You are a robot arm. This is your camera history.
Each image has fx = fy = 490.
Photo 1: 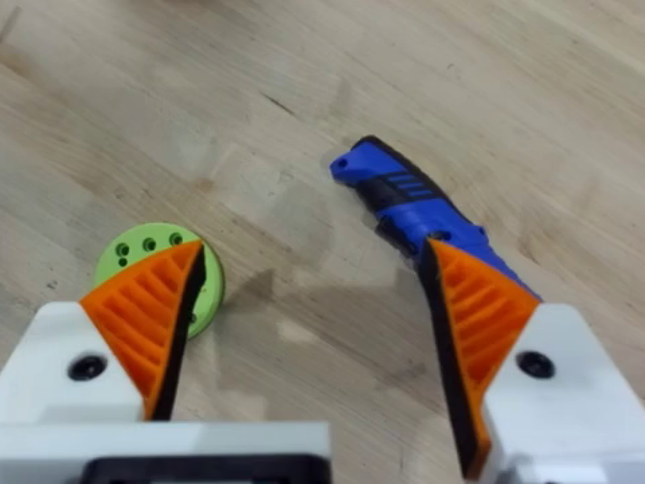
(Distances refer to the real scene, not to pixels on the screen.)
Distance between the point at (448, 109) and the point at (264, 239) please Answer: 174 mm.
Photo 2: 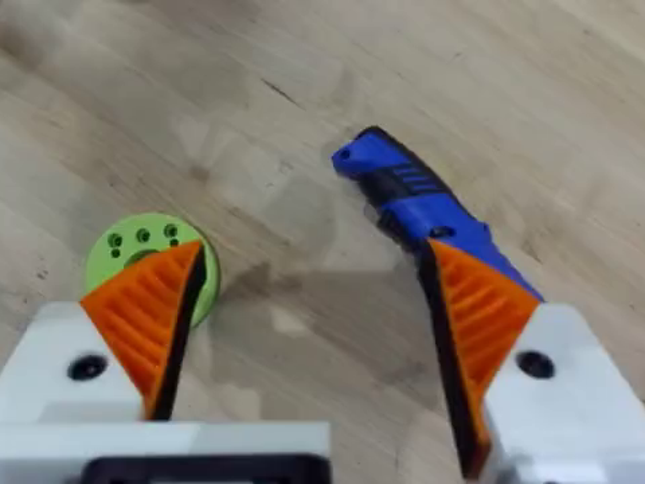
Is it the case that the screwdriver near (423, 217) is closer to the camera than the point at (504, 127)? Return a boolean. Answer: True
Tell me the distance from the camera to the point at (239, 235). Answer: 350 mm.
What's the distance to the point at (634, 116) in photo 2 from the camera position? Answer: 381 mm.
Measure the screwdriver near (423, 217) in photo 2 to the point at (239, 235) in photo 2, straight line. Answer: 128 mm.
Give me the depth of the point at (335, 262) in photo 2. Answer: 354 mm.
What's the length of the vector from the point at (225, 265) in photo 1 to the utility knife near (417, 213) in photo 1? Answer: 142 mm.
